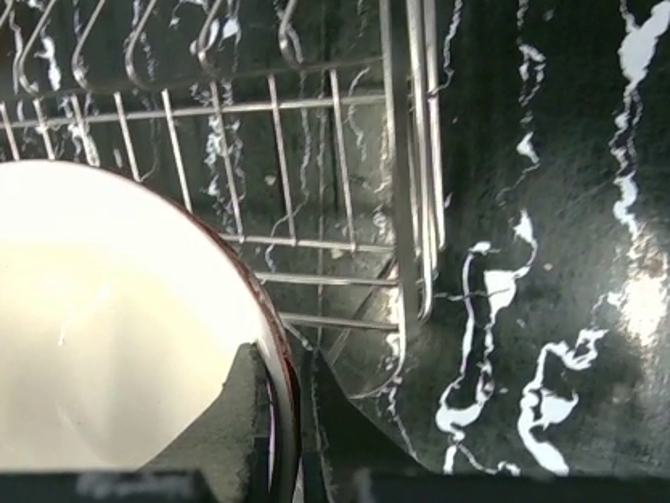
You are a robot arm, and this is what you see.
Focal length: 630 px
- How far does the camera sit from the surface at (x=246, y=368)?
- roughly 12.1 cm
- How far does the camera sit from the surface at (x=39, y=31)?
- roughly 35.0 cm
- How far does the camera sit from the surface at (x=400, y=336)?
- roughly 31.0 cm
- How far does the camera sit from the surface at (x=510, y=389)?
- roughly 29.6 cm
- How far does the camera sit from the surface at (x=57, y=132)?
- roughly 37.2 cm
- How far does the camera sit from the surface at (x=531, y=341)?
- roughly 28.4 cm
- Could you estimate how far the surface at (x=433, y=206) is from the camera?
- roughly 28.3 cm
